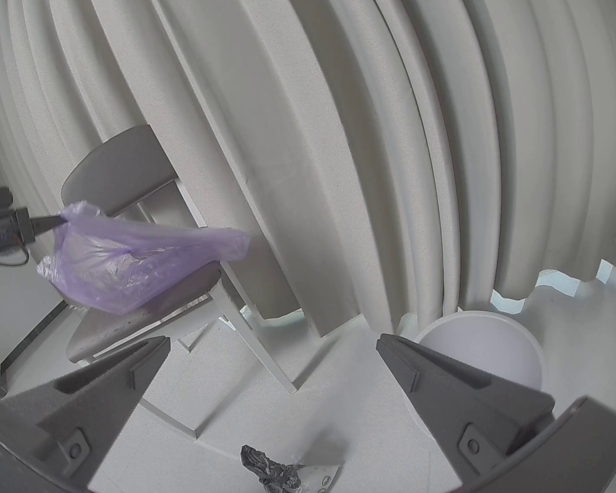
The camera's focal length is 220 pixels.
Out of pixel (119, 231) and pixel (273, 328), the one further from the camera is pixel (273, 328).
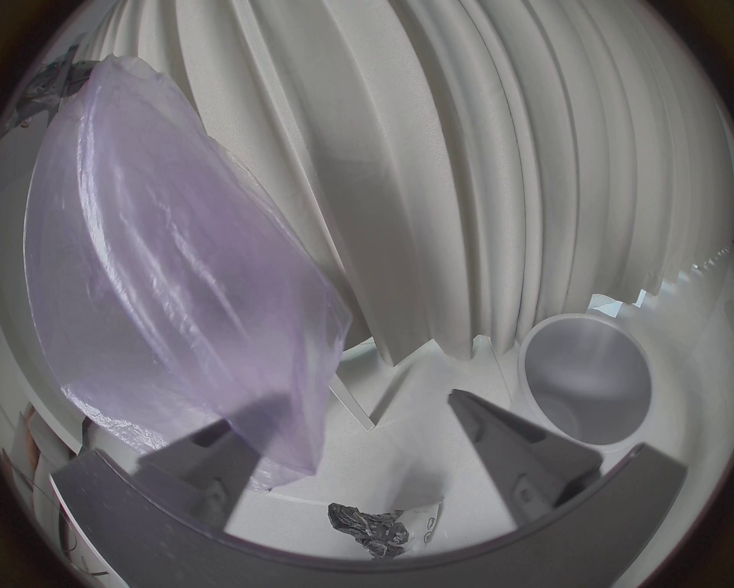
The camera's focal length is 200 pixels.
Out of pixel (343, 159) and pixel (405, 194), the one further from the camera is pixel (405, 194).
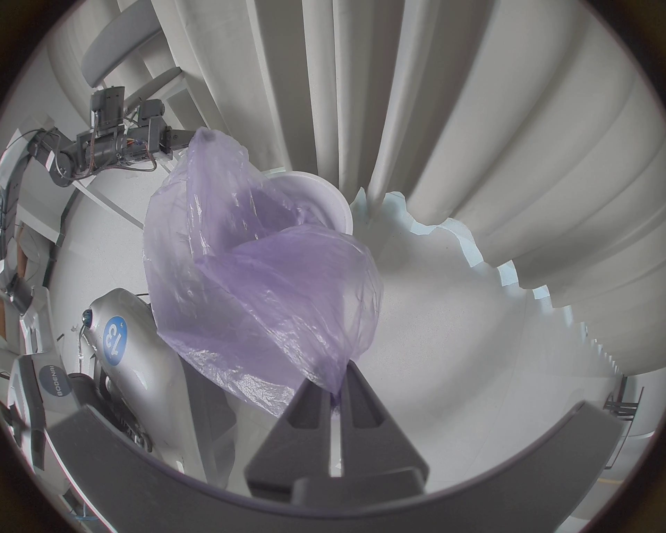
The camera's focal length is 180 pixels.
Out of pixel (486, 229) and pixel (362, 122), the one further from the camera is pixel (486, 229).
